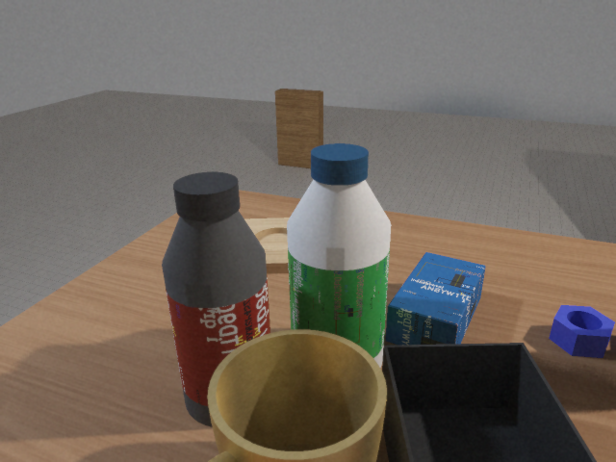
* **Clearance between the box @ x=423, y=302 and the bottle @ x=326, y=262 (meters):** 0.006
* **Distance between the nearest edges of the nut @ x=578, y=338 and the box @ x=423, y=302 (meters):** 0.050
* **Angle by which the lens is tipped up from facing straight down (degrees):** 64
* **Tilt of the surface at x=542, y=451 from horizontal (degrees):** 90
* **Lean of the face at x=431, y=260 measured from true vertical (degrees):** 90
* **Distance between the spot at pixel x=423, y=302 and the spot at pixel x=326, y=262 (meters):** 0.095
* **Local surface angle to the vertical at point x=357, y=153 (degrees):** 89
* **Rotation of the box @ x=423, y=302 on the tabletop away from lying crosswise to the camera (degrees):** 61
